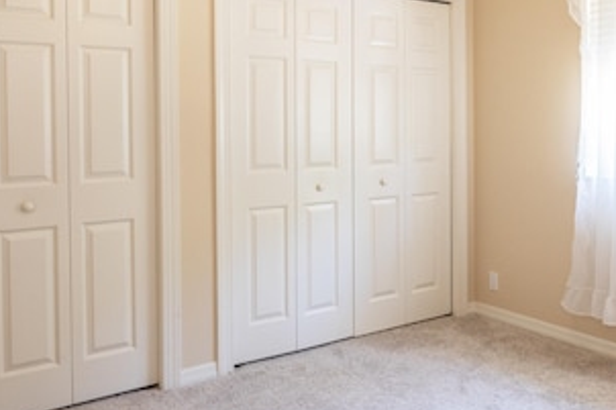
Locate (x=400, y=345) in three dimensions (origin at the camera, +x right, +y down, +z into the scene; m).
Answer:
(0.53, 0.77, 3.77)

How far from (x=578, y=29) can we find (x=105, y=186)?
2516 mm

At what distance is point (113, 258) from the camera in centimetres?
324

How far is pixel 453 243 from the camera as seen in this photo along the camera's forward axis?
426 cm

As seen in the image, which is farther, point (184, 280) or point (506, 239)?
point (506, 239)

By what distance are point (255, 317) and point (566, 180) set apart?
1836 millimetres

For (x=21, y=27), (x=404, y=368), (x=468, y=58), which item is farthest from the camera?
(x=468, y=58)

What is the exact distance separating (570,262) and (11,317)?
2723 mm

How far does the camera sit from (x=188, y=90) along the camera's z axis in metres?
3.27

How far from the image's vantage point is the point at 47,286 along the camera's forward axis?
10.2 ft

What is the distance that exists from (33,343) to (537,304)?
259cm

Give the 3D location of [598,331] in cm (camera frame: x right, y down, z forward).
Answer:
(156, 68, 348)

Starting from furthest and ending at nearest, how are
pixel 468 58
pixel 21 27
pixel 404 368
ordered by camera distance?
pixel 468 58 > pixel 404 368 > pixel 21 27

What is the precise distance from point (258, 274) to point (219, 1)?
55.1 inches

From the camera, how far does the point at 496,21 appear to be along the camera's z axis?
3.94 metres

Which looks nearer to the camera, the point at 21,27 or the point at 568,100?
the point at 21,27

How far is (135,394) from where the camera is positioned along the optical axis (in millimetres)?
3316

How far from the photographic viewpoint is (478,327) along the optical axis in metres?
4.02

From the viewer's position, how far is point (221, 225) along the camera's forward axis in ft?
11.2

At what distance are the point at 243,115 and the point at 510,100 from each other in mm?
1632

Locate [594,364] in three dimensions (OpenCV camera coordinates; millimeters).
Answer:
(1462, 808, 3322)

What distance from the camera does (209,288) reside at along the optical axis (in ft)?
11.3

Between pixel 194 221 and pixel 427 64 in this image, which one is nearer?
pixel 194 221
